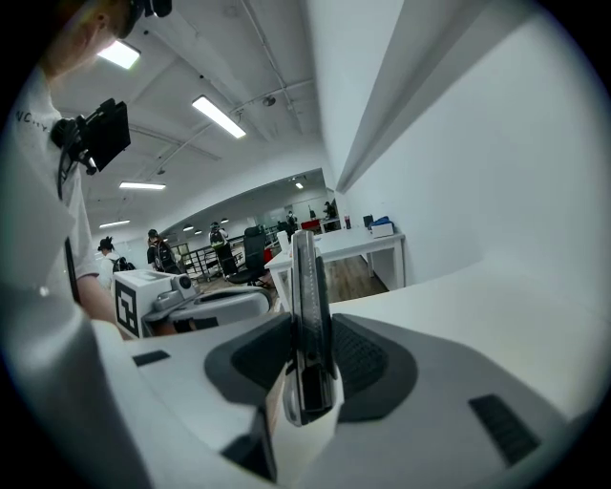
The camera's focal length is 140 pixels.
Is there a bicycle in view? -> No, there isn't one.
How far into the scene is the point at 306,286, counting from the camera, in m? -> 0.12
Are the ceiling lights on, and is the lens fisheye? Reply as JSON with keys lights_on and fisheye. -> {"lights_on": true, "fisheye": true}
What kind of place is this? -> It is a large indoor workspace with white walls, tables and chairs.
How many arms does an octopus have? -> An octopus has eight arms.
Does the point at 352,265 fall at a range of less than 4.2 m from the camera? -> yes
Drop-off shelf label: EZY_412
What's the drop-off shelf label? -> The drop-off shelf label is EZY_412.
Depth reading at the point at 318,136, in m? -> 3.13
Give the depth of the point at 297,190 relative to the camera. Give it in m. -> 4.47
